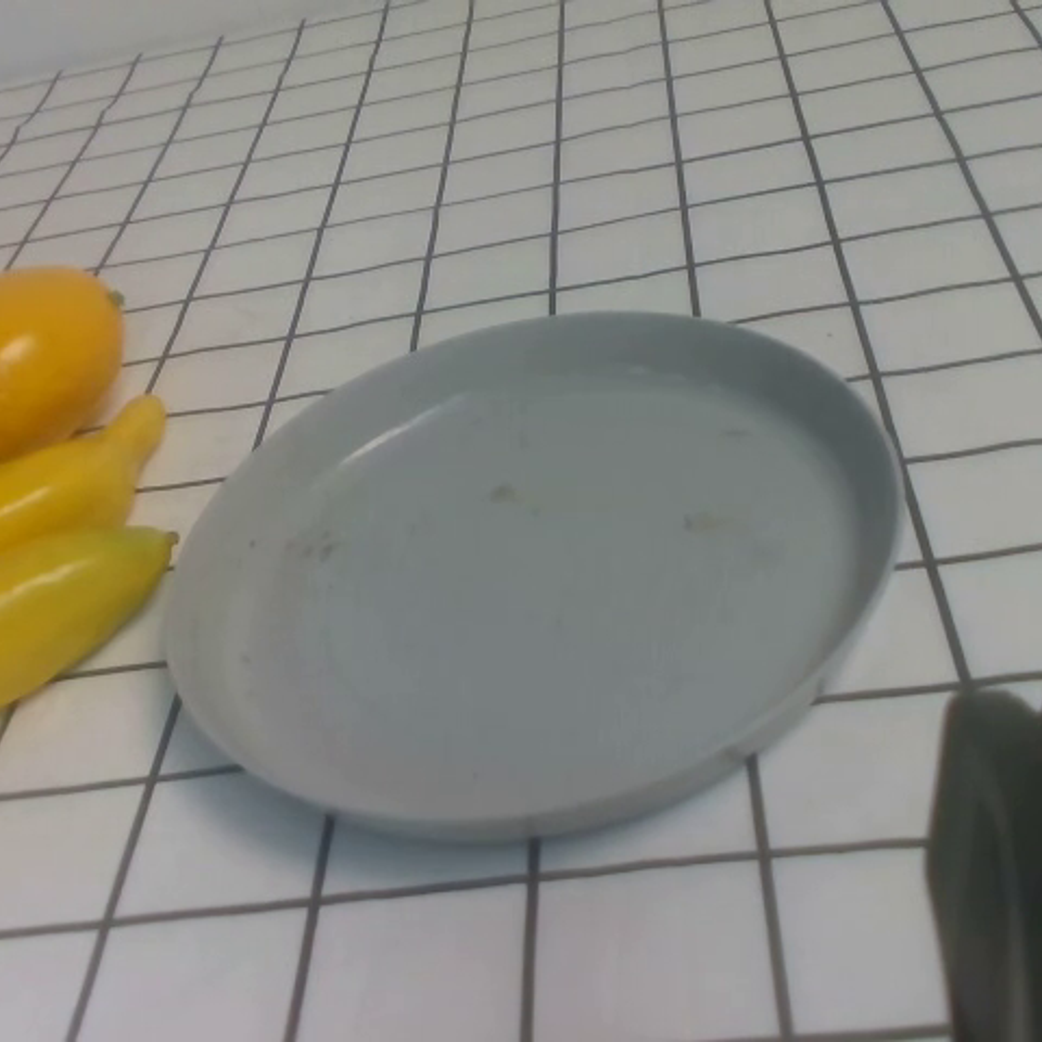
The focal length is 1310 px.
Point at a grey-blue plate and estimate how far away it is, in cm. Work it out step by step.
Location: (550, 569)
Edge pixels: (183, 697), (893, 460)
Size in pixels = √((893 - 183)² + (697 - 460)²) = 749 px
Actual size ≈ 19.0 cm
Distance = focal length × actual size / size in pixels = 1310 × 19.0 / 749 = 33.2 cm
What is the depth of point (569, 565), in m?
0.358
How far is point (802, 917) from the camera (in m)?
0.269
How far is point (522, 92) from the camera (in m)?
0.604
